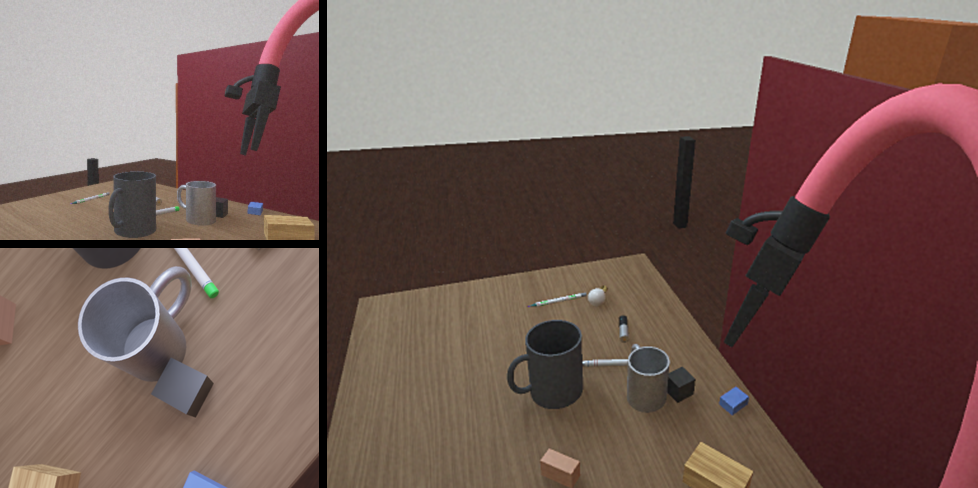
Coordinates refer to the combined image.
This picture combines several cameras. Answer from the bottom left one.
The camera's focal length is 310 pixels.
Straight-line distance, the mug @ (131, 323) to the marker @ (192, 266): 3.4 inches.
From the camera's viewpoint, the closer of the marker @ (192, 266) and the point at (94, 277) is the marker @ (192, 266).
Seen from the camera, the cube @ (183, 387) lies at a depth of 10.1 inches.
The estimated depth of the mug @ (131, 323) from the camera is 12.3 inches.
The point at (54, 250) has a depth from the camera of 15.3 inches.
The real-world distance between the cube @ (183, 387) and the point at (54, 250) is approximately 10.1 inches.
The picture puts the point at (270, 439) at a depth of 10.2 inches.
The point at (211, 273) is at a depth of 12.3 inches.
